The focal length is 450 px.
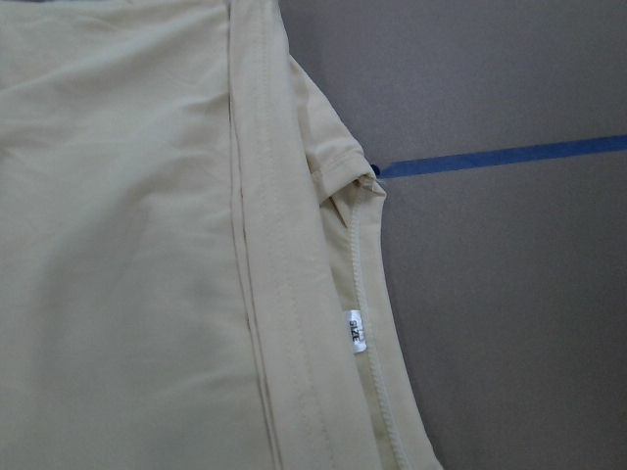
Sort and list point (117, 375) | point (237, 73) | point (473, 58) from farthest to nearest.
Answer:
point (473, 58)
point (237, 73)
point (117, 375)

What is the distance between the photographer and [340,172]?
0.791 feet

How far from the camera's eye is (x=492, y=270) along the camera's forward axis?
231 mm

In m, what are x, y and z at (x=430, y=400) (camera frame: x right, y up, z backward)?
(0.052, -0.076, -0.205)

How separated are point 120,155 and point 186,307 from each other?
3.96 inches

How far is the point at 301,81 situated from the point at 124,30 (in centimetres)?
12.6

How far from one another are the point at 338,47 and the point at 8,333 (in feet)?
0.826

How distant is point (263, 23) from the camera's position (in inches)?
11.13

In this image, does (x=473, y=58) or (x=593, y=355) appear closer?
(x=593, y=355)

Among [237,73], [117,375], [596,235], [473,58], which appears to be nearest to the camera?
[117,375]

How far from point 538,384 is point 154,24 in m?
0.309

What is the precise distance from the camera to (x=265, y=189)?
0.779 feet

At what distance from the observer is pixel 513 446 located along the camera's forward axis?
197 millimetres

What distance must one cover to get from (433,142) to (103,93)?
0.202m

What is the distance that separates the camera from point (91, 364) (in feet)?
0.690

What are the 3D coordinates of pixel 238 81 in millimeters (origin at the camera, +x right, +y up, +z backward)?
(-46, 91, -271)

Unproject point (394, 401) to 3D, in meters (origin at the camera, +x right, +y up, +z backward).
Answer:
(0.036, -0.075, -0.203)

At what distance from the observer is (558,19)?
30.7cm

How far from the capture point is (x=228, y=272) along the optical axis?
9.05 inches

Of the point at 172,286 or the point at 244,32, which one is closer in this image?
the point at 172,286

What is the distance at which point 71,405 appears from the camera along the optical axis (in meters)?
0.202
